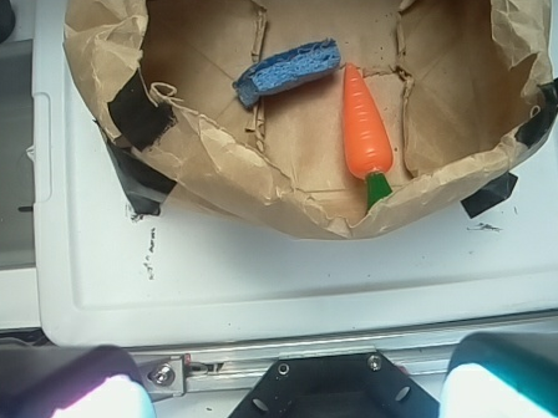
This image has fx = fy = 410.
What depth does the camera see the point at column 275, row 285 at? 28.8 cm
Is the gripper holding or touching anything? No, the gripper doesn't appear to be holding or touching anything.
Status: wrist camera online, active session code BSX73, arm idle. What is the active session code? The active session code is BSX73.
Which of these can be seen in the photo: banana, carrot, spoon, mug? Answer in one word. Carrot
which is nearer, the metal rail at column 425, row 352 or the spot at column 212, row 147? the spot at column 212, row 147
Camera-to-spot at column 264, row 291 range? 28.7 cm
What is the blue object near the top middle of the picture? It looks like a blue sponge.
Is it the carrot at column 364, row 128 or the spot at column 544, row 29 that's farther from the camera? the carrot at column 364, row 128
